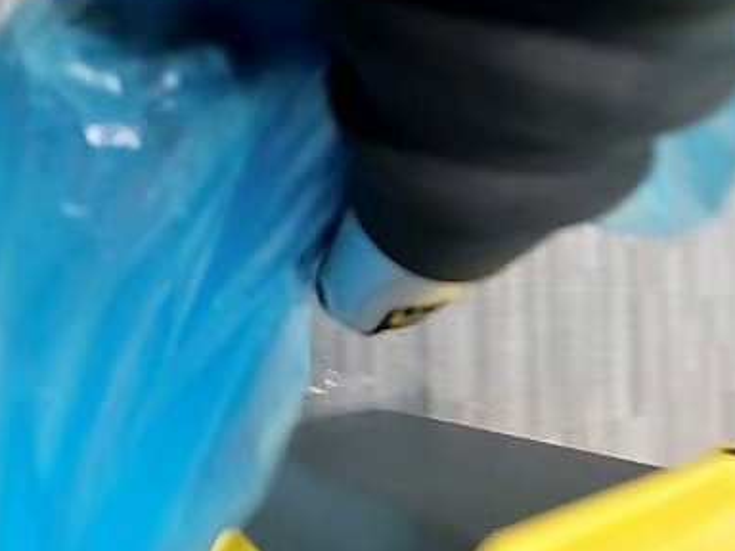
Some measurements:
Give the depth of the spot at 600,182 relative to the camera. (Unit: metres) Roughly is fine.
approximately 0.07 m
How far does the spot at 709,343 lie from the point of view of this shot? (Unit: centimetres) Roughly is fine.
approximately 133 cm
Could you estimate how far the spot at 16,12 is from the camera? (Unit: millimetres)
approximately 80 mm
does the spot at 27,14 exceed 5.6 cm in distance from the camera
yes
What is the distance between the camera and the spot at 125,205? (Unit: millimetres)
approximately 97 mm
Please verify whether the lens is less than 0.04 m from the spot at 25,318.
no
